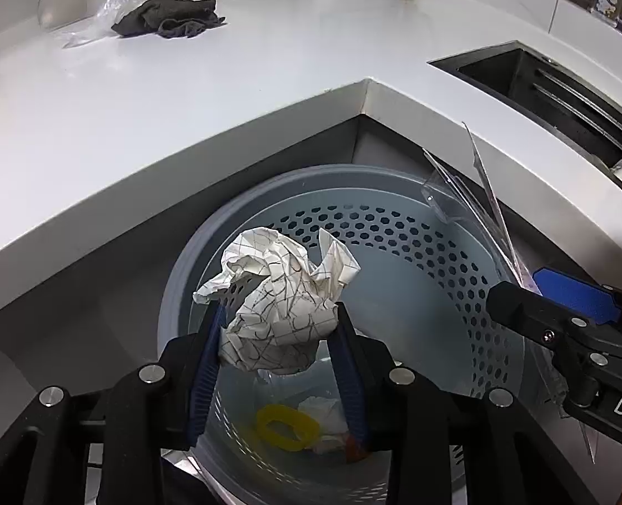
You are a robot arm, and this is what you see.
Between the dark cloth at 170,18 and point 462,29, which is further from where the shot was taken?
Point 462,29.
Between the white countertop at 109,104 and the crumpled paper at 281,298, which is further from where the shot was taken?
The white countertop.
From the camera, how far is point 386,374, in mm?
Maybe 81 millimeters.
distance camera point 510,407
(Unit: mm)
It's roughly 65 millimeters from the lens.
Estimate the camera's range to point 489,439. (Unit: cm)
It's 5.8 centimeters away.
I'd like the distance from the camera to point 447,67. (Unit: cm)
Roughly 29.7 centimeters from the viewpoint.
